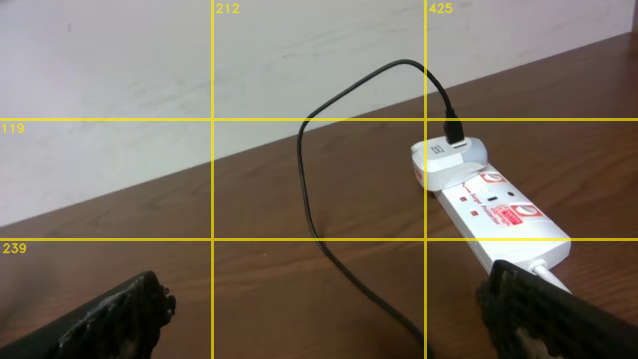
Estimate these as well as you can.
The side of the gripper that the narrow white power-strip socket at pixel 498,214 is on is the right.
